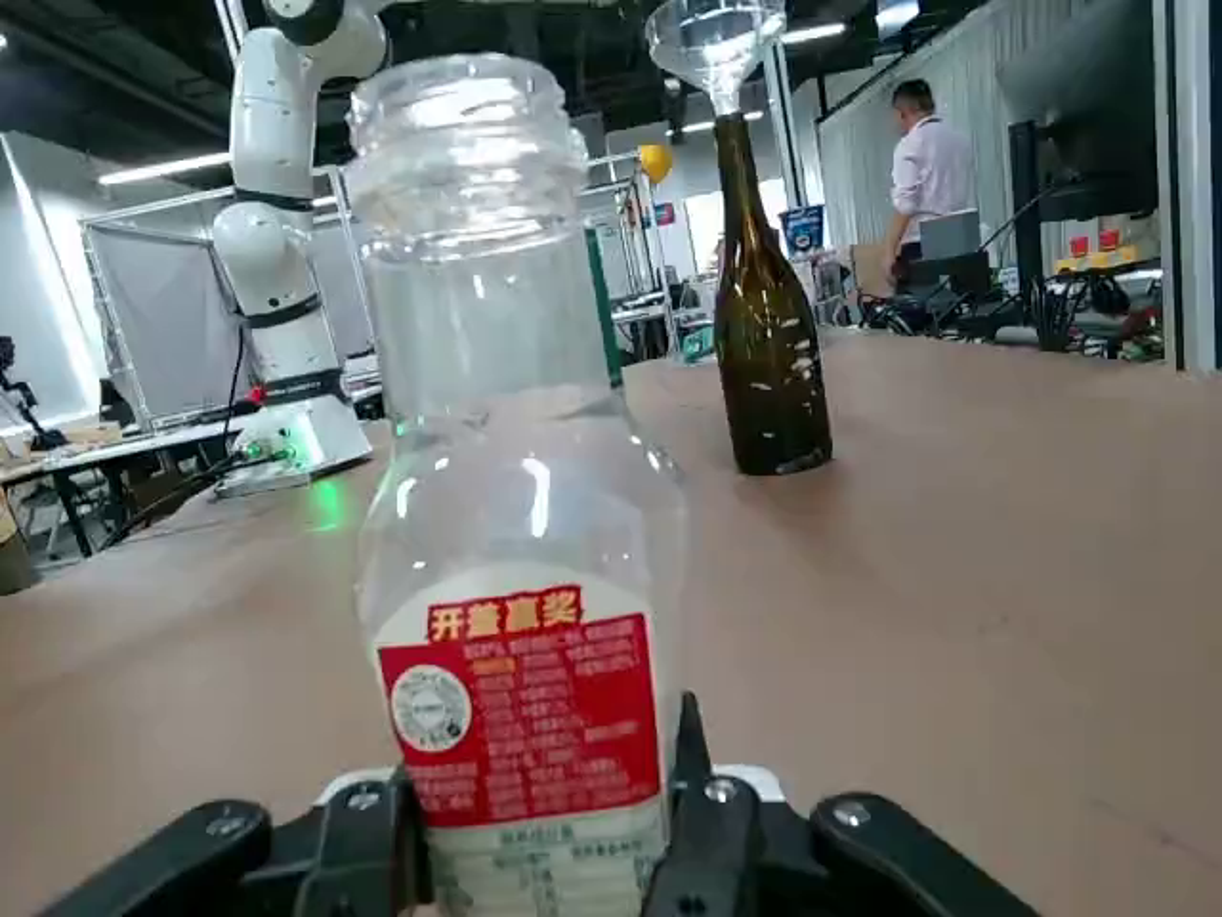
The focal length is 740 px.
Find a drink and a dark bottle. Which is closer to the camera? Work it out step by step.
Drink: pixel (524, 539), depth: about 10.7 cm
Dark bottle: pixel (766, 323), depth: about 60.2 cm
Comparison: 10.7 < 60.2
Answer: drink
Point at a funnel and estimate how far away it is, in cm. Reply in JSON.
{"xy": [711, 42], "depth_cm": 57.4}
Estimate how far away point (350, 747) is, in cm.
33.6
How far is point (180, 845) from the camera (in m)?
0.10
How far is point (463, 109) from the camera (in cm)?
11.4
